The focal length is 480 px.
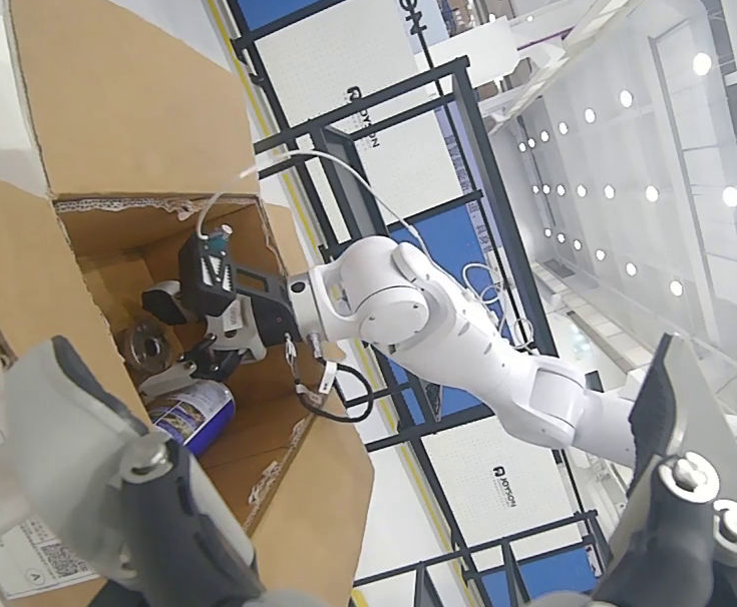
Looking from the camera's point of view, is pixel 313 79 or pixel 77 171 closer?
pixel 77 171

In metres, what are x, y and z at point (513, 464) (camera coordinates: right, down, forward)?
(1.111, 1.238, 3.551)

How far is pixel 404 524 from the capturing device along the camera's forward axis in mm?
3214

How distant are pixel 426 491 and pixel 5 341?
3934 millimetres

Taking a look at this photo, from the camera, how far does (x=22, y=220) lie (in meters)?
0.205

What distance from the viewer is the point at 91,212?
1.037 feet

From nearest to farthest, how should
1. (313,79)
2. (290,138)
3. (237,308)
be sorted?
(237,308)
(290,138)
(313,79)

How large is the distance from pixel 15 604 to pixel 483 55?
5.691m

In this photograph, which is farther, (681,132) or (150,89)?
(681,132)

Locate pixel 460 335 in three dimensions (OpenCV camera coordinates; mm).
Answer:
(97, 33, 500)

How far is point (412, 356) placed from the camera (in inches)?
19.96

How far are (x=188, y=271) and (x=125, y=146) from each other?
116 mm

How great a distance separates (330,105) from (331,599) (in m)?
3.153

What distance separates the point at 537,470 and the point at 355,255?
3.560m

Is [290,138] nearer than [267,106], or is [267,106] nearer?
[290,138]

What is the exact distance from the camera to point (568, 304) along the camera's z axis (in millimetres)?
6203

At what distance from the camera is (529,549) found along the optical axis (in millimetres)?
3670

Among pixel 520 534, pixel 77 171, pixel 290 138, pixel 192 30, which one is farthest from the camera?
pixel 192 30

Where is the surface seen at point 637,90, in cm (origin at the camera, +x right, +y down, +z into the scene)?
(306.1, -245.5, 517.1)

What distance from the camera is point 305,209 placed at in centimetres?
337.3

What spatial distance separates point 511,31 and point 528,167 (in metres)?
1.782

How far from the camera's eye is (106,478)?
0.286 ft

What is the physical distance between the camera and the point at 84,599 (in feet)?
1.004
